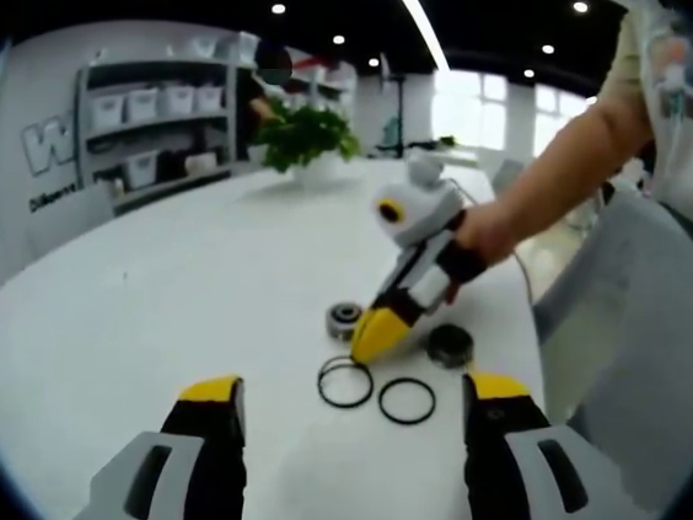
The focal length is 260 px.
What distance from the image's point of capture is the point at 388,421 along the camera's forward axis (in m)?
0.163

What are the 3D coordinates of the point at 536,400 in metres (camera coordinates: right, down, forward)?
(0.161, 0.120, 0.156)

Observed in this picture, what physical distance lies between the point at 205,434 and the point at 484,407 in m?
0.096

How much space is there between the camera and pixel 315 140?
71.3 cm

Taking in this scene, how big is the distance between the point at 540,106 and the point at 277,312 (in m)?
5.247

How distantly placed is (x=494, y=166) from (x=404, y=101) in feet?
6.600

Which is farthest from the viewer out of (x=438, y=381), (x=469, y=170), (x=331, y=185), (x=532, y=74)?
(x=532, y=74)

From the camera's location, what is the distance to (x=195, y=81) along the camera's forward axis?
69.94 inches

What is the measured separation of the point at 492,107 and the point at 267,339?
16.476 ft

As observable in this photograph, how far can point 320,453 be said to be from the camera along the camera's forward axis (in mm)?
140

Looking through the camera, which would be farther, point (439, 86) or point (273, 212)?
point (439, 86)

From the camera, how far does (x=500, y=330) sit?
0.786 ft

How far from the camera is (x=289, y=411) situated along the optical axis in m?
0.170

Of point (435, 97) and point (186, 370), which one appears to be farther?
point (435, 97)

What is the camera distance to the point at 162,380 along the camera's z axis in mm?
177

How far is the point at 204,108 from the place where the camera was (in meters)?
1.705

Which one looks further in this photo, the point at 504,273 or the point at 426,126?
the point at 426,126

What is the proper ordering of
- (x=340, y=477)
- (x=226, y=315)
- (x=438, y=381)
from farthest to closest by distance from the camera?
(x=226, y=315) → (x=438, y=381) → (x=340, y=477)

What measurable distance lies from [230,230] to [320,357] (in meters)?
0.388

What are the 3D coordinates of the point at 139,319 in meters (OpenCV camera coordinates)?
(-0.258, 0.074, 0.246)

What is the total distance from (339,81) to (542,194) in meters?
4.353

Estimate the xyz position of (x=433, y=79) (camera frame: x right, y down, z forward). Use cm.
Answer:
(157.2, -329.2, 376.3)

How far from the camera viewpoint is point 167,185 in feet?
5.440
